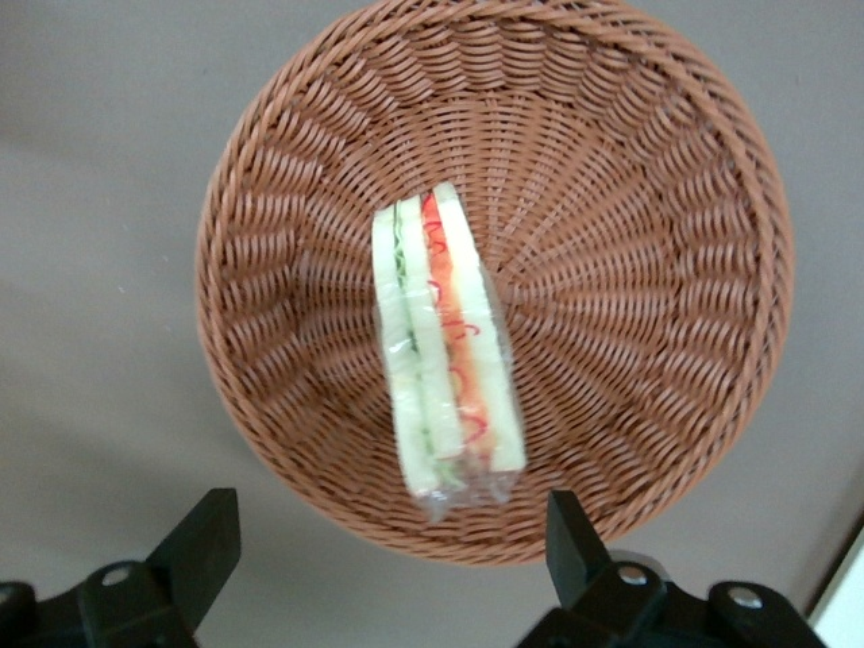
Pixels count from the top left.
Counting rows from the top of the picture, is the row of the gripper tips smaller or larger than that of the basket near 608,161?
The row number is larger for the gripper tips.
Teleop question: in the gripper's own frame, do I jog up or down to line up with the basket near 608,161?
Move up.
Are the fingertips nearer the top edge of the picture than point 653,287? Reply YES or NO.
NO.
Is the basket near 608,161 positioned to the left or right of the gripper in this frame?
Easy: right.
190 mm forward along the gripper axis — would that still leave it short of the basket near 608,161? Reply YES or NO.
NO
